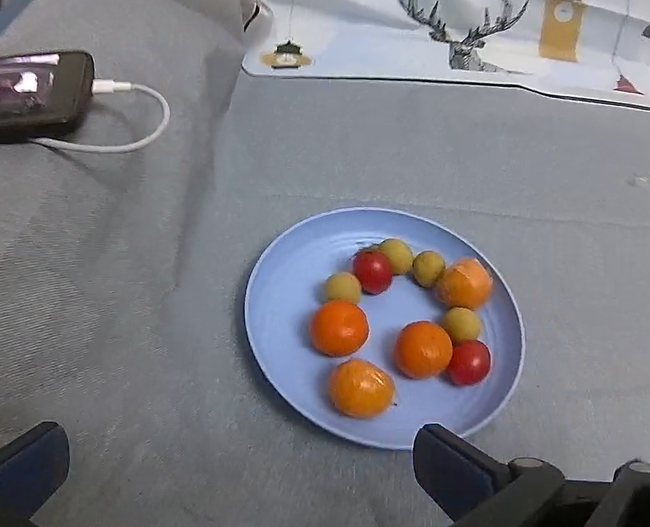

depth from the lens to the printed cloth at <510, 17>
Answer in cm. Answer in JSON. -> {"result_cm": 64.9}
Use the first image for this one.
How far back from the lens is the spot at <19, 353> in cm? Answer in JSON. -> {"result_cm": 19.8}
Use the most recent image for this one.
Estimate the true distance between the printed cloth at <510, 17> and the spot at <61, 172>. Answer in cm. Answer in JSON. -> {"result_cm": 63.5}
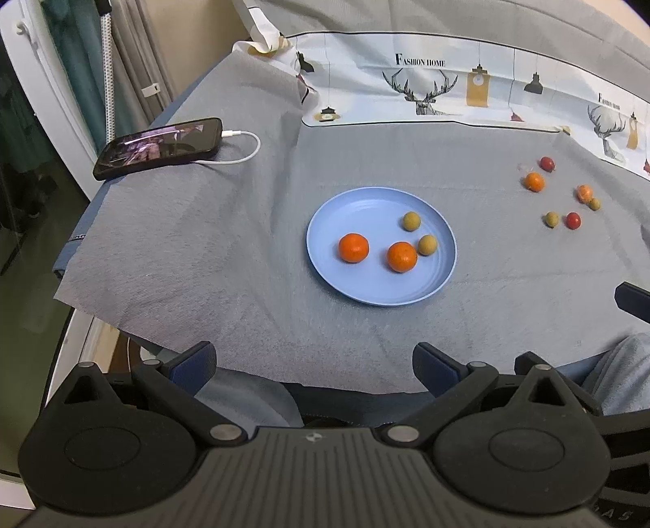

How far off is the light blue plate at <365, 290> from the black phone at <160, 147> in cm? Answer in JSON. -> {"result_cm": 30.0}
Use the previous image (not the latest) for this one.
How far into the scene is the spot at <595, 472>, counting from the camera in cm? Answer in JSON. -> {"result_cm": 32.3}
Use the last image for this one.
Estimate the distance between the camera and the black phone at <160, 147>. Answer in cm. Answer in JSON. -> {"result_cm": 29.4}
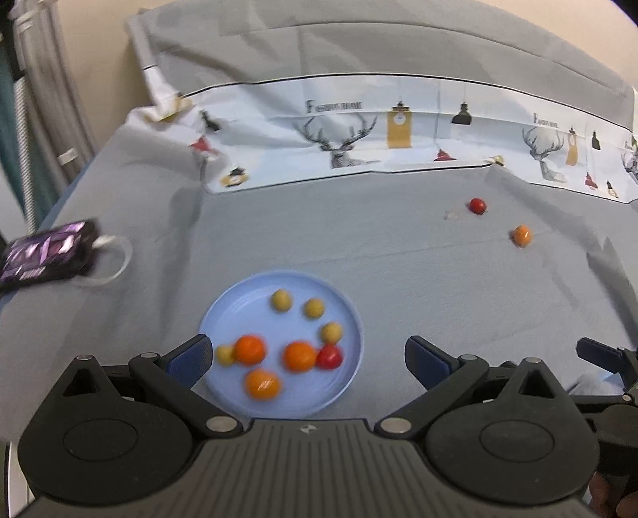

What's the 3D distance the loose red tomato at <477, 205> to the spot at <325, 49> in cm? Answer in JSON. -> {"result_cm": 45.1}
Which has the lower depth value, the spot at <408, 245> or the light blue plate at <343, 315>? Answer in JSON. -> {"result": "light blue plate at <343, 315>"}
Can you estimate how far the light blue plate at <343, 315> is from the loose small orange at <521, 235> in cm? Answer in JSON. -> {"result_cm": 39.0}
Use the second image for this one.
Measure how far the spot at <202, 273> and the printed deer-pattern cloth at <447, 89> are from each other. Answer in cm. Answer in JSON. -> {"result_cm": 70.7}
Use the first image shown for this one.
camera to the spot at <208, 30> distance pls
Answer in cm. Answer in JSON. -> {"result_cm": 43.2}
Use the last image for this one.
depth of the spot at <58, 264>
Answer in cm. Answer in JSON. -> {"result_cm": 22.8}
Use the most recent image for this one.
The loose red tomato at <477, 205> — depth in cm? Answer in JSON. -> {"result_cm": 51.0}
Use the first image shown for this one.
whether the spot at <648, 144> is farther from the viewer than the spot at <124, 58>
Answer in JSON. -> {"result": true}
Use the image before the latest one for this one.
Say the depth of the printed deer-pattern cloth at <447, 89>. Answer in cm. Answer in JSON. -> {"result_cm": 59.9}
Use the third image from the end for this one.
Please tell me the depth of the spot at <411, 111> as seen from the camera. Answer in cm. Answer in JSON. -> {"result_cm": 56.4}
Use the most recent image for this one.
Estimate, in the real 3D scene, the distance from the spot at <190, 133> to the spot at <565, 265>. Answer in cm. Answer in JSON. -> {"result_cm": 78.3}
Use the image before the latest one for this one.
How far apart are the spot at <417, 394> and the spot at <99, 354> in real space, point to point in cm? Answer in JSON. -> {"result_cm": 102.8}
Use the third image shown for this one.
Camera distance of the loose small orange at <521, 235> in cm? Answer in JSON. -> {"result_cm": 46.1}
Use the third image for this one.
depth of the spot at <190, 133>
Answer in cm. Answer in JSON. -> {"result_cm": 49.8}
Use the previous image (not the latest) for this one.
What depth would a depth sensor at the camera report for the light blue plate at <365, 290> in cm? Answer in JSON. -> {"result_cm": 36.4}
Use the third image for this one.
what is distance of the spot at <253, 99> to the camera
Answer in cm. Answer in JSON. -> {"result_cm": 55.7}
